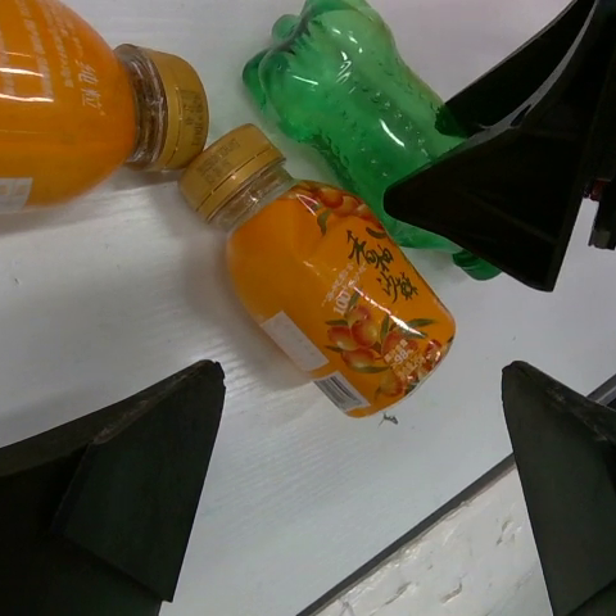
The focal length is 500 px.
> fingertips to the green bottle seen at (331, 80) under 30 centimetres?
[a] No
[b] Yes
b
